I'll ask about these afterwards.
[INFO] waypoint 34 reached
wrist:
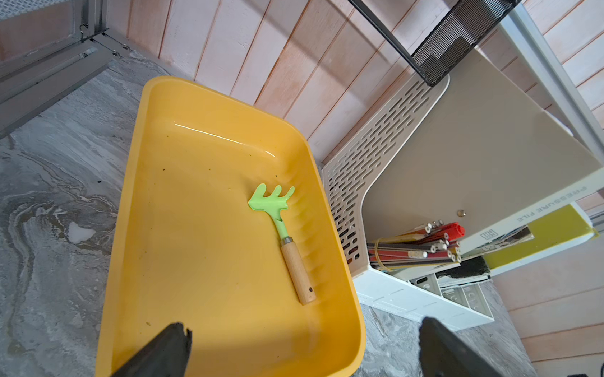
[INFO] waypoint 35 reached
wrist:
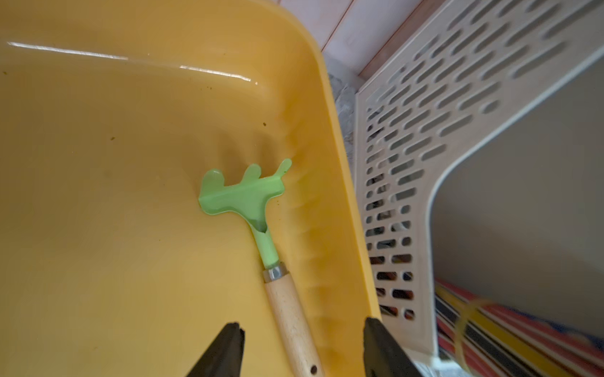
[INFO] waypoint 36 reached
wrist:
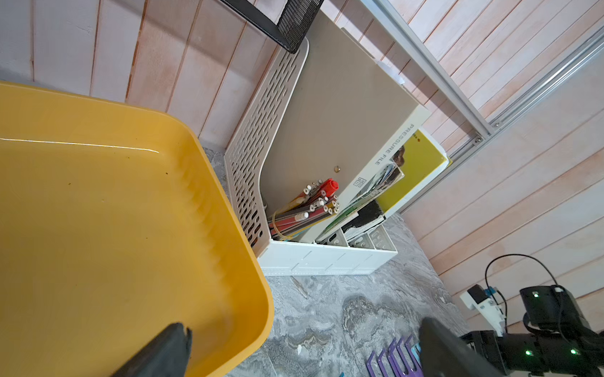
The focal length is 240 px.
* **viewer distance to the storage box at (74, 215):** 0.281 m
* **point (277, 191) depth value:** 0.378 m
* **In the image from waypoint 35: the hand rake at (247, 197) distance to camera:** 0.193 m
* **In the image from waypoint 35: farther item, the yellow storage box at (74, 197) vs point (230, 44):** point (230, 44)
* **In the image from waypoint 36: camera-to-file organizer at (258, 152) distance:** 0.397 m
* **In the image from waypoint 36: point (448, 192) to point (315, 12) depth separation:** 0.514 m
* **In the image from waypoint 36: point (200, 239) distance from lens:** 0.348 m
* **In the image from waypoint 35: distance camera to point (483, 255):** 0.161 m
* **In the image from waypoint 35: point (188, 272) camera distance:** 0.173 m
